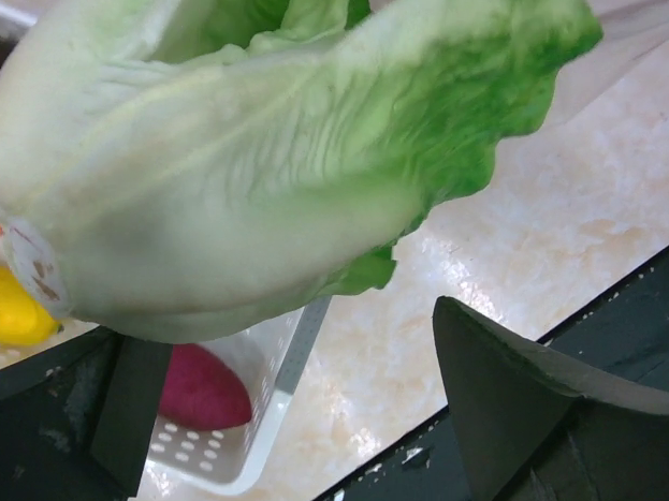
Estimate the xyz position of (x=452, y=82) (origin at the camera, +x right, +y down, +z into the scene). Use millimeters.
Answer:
(24, -34, 95)

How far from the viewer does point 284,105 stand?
0.083 m

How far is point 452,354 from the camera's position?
132 mm

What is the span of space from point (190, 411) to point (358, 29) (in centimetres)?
26.3

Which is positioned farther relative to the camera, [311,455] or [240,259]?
[311,455]

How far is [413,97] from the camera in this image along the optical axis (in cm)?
9.2

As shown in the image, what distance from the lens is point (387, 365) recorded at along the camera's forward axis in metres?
0.349

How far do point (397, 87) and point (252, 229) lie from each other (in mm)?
39

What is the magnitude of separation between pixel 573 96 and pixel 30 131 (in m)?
0.399

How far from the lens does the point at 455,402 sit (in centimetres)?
12.9

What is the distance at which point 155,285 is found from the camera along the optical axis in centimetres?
8.3

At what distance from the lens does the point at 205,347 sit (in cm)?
33.2

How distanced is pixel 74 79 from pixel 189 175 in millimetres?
30

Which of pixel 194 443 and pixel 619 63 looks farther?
pixel 619 63

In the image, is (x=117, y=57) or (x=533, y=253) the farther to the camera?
(x=533, y=253)

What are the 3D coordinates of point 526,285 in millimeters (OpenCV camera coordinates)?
(146, 27, 365)

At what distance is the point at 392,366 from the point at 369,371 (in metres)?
0.017

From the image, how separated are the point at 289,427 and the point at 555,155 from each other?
0.959 ft

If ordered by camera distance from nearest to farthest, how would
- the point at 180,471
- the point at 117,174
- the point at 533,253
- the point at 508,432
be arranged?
1. the point at 117,174
2. the point at 508,432
3. the point at 180,471
4. the point at 533,253

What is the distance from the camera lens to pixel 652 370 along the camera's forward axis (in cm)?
36.6

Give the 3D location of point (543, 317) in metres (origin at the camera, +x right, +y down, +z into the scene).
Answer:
(0.159, 0.051, 0.365)

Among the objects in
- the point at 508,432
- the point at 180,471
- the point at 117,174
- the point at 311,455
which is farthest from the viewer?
the point at 311,455

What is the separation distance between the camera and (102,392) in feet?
0.307
